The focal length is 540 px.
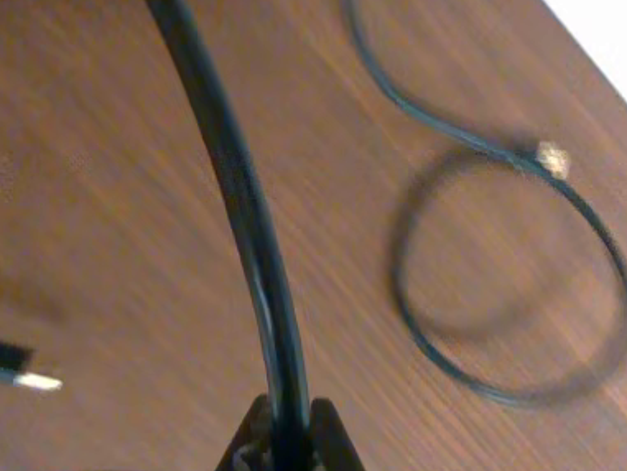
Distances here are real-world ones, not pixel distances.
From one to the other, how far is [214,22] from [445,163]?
141 millimetres

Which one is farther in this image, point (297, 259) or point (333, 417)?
point (297, 259)

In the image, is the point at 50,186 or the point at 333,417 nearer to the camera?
the point at 333,417

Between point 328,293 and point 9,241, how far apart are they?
0.143 metres

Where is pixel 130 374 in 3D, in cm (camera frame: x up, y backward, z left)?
(-6.0, -22.7, 7.8)

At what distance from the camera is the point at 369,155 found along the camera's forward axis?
28.0 centimetres

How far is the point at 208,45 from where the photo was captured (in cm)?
26.4

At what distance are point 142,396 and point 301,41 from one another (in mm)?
190

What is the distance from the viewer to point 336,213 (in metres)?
0.269

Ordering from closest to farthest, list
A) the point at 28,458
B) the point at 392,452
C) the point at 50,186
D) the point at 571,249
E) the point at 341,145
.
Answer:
the point at 28,458 → the point at 50,186 → the point at 392,452 → the point at 341,145 → the point at 571,249

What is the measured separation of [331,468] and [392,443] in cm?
20.5

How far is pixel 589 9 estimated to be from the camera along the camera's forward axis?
31.8 centimetres

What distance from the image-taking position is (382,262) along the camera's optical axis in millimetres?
271

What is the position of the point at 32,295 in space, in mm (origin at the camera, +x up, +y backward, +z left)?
(-25, -221, 118)

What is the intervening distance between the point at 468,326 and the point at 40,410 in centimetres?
20.4

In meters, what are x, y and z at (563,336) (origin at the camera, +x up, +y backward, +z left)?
(-0.056, -0.295, -0.138)

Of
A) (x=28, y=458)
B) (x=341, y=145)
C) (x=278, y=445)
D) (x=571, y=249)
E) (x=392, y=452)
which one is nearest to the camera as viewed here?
(x=278, y=445)

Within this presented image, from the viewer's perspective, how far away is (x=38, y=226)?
22.7 centimetres

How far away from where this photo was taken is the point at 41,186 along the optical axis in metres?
0.230

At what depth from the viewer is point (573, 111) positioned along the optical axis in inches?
12.80

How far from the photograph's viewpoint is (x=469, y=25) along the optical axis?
0.314 metres

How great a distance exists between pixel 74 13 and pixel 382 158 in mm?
165

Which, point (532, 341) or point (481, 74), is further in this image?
point (481, 74)
